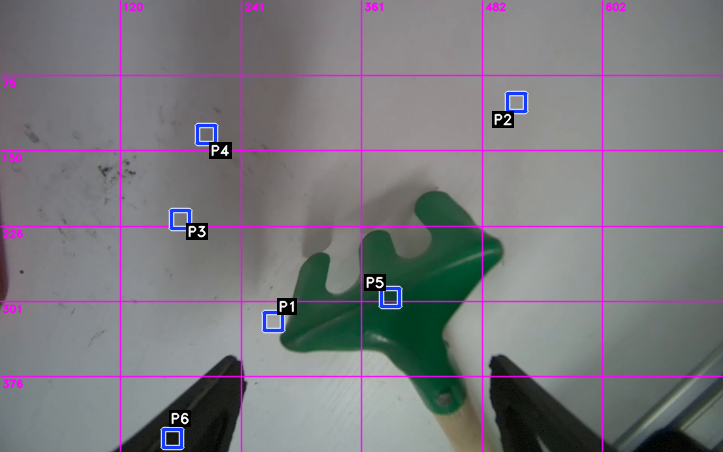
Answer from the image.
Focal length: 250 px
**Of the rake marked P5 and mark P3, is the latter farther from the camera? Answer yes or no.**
yes

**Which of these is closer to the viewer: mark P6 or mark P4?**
Closer: mark P6

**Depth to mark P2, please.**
The depth is 3.9 in.

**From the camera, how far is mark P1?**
4.9 in or so.

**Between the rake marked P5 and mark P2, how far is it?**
approx 3.3 in

